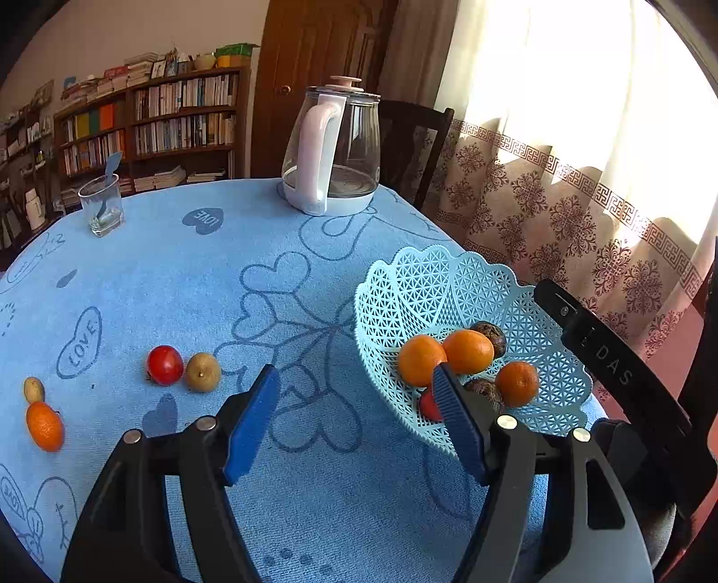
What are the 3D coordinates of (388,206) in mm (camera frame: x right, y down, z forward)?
(54, -151, 450)

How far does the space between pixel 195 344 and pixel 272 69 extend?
1919 mm

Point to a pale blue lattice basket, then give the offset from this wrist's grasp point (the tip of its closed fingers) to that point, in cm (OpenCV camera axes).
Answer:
[404,274], offset (4.5, -5.5, 12.2)

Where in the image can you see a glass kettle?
(334,148)

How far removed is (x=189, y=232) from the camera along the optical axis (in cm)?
30.4

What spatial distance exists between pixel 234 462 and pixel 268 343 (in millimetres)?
153

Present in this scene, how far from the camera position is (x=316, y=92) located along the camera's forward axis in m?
0.297

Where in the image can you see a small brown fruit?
(34,389)

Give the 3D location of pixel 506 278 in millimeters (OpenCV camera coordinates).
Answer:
(160, -18, 262)

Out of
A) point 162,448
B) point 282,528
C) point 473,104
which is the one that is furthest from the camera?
point 473,104

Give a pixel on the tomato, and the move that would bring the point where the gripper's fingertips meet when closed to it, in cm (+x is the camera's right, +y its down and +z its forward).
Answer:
(426,406), offset (4.9, 4.2, 4.6)

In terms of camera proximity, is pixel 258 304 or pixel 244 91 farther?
pixel 244 91

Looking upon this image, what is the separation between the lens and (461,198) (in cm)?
105.7

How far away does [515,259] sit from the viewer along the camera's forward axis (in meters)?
0.730

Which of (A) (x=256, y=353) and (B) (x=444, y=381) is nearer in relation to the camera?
(B) (x=444, y=381)

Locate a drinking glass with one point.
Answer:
(102, 204)

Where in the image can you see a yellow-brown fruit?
(203, 371)

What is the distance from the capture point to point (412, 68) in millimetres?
1126

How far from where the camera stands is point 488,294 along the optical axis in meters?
0.269

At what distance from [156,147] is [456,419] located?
6.869 ft

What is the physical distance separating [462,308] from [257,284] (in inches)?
8.19

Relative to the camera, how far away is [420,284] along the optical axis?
263 mm

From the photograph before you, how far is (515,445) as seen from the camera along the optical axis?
0.060 metres
